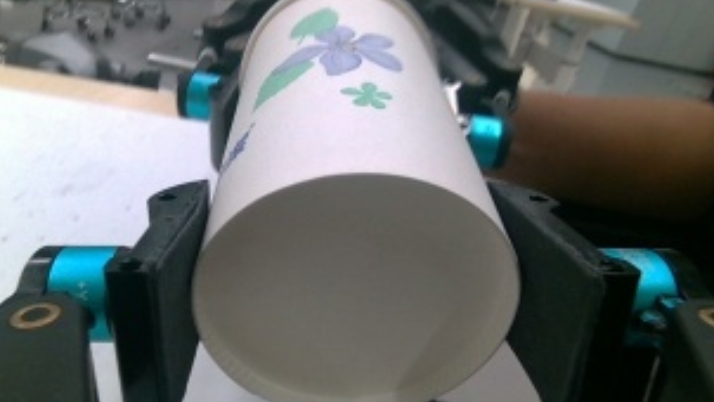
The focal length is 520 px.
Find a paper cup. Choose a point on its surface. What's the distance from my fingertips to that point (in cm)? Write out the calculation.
Where the fingertips would meet: at (344, 248), depth ≈ 11.4 cm
Paper cup: at (358, 280), depth ≈ 8.2 cm
Forward = object depth - fingertip depth = 8.2 - 11.4 = -3.2 cm
Right of the fingertips ≈ 0.0 cm
Down from the fingertips ≈ 0.3 cm
Total distance = √(forward² + right² + down²) = √((-3.2)² + 0.0² + 0.3²) = 3.2 cm
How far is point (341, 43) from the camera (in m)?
0.111
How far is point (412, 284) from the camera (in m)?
0.083
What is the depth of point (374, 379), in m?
0.090
